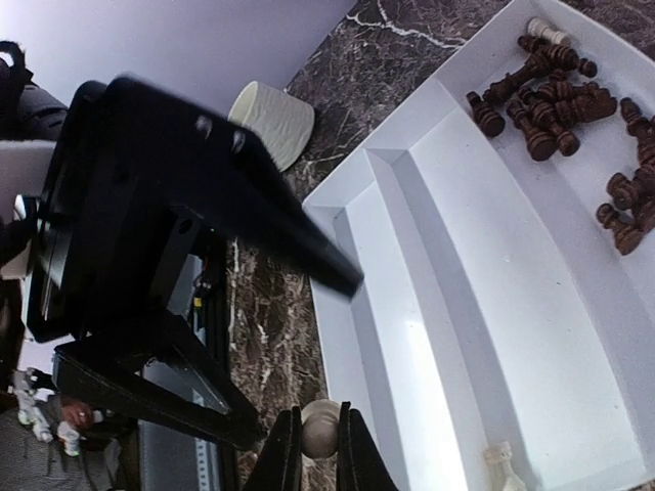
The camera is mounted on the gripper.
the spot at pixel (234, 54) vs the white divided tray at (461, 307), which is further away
I'd go with the spot at pixel (234, 54).
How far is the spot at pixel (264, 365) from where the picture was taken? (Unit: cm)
I'd estimate 35.6 cm.
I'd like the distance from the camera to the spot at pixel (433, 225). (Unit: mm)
I'd say 234 mm.
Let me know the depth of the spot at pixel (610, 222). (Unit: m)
Somewhere near 0.131 m.
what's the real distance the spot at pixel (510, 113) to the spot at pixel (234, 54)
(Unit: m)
They're about 0.492 m apart.
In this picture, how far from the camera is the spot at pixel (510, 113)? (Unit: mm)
About 192 mm from the camera.
